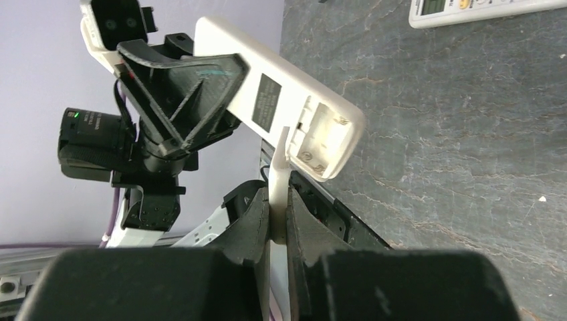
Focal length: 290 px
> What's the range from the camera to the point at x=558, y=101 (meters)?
About 0.192m.
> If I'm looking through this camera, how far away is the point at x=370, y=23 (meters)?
Roughly 0.361m from the viewpoint.
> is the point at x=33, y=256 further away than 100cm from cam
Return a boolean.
false
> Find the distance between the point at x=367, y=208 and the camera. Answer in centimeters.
It's roughly 38.0cm from the lens.
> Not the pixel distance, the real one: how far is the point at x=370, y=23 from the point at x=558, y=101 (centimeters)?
It's about 22.8cm.
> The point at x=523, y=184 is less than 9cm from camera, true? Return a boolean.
false
